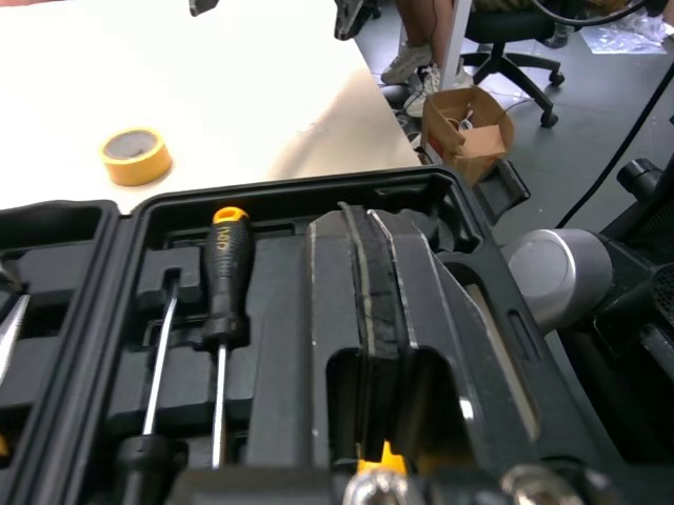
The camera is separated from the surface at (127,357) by 17 centimetres.
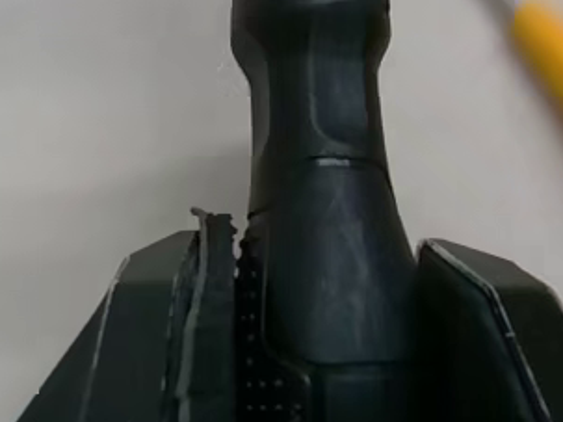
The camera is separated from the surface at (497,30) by 15 centimetres.
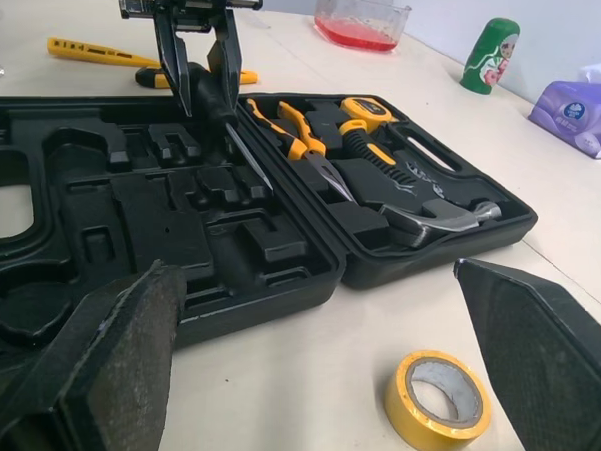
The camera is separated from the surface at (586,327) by 6 centimetres.
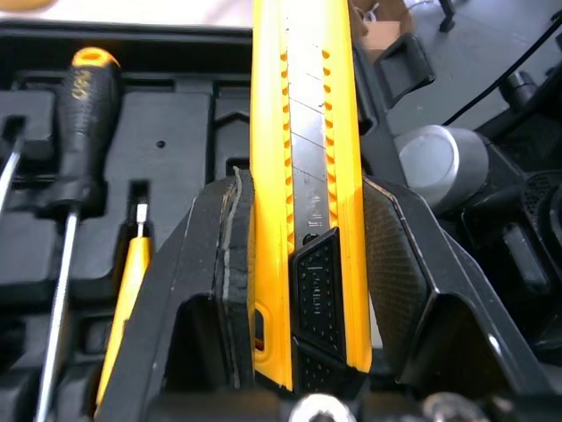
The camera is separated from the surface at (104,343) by 13 centimetres.
